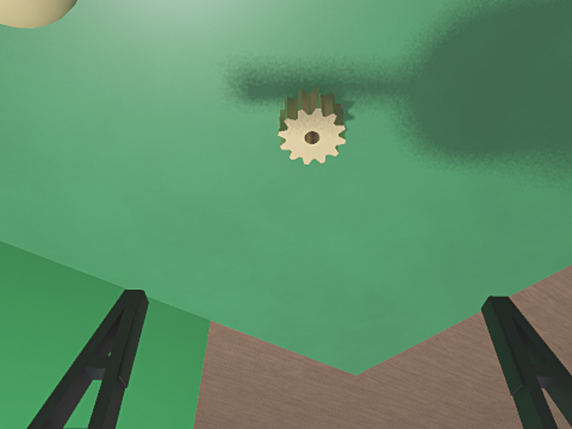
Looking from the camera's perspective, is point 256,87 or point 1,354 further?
point 1,354

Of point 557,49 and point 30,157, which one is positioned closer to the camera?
point 557,49

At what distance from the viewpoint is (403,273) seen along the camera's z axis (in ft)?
0.876

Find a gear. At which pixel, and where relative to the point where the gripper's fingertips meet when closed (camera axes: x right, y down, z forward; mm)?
(311, 118), offset (2, -61, 51)

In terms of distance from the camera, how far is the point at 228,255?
0.258 m

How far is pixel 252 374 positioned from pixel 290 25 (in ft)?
6.119

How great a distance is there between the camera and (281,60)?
172mm

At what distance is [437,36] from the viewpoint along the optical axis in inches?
6.50

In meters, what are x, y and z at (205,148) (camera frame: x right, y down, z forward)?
(-0.038, -0.031, 0.203)

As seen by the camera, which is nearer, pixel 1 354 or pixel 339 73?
pixel 339 73

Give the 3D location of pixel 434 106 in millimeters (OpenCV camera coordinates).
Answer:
(63, -46, 186)

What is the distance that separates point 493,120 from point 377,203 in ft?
0.216

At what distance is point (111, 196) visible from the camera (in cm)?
22.5

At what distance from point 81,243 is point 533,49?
0.800 ft

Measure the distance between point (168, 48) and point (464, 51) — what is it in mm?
115

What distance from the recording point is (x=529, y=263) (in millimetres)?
258

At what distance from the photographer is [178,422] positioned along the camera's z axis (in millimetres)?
592

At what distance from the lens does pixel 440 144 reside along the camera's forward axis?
20.0 cm
